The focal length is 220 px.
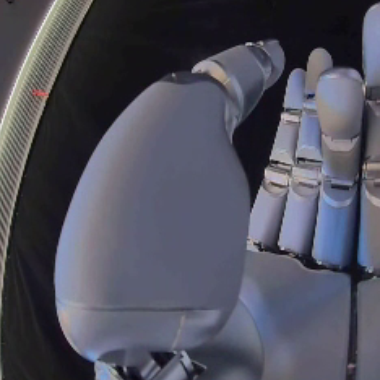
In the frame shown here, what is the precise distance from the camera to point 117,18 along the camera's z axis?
1.10m

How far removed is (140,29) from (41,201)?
3.076 feet

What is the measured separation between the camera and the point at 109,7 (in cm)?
117.5

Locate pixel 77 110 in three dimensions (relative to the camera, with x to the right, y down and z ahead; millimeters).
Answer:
(-624, -307, 1098)

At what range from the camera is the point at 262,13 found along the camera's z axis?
2.238 ft

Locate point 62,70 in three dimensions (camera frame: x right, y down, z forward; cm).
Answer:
(-88.2, -57.5, 126.9)

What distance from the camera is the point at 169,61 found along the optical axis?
2.816 ft

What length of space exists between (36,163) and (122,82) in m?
0.75

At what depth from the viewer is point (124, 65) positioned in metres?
0.99

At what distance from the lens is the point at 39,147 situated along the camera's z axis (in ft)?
4.05

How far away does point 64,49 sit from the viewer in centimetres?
126.6

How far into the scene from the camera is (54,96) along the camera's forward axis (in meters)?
1.25

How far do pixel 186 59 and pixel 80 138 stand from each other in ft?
2.05

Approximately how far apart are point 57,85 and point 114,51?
52.1 cm

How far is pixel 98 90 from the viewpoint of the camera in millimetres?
1045

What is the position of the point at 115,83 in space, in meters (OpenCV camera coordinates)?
(-0.370, -0.391, 0.990)
